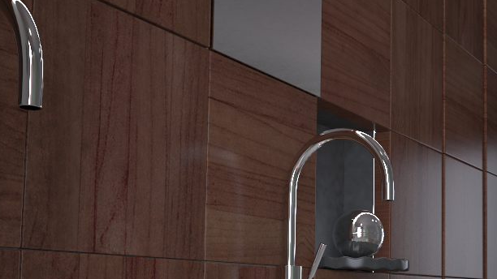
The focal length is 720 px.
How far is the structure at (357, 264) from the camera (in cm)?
144.1
